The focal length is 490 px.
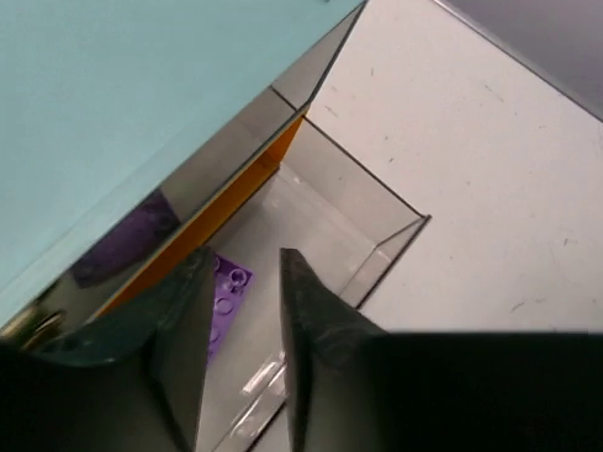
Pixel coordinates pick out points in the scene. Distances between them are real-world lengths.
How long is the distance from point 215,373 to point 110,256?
217 mm

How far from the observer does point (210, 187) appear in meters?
0.198

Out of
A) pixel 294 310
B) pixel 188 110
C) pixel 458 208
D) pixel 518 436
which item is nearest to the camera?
pixel 518 436

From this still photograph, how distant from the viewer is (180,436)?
0.095m

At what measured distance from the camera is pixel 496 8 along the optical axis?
533 millimetres

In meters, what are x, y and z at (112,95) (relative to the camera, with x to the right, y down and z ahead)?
(-0.056, -0.039, 0.138)

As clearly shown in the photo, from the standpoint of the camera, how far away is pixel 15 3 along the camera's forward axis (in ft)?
0.456

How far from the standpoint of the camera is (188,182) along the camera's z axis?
16.1cm

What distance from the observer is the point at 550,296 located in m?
0.431

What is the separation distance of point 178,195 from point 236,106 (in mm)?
37

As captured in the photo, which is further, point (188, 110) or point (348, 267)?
point (348, 267)

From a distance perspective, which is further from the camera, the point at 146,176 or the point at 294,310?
the point at 146,176

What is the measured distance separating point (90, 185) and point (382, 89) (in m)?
0.372

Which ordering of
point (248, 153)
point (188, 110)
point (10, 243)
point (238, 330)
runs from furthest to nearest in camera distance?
point (238, 330) > point (248, 153) > point (188, 110) > point (10, 243)

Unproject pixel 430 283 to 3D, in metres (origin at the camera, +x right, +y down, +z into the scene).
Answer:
(0.105, 0.047, 0.406)

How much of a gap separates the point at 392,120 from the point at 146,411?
1.349ft

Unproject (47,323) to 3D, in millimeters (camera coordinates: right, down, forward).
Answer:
(-78, 30, 144)

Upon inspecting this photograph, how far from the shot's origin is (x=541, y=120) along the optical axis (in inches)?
19.33

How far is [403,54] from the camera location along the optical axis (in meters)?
0.475

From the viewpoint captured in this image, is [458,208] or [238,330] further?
[458,208]

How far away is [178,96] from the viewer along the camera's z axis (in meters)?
0.143

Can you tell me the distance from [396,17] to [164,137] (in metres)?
0.417

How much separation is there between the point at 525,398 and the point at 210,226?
10.01 inches
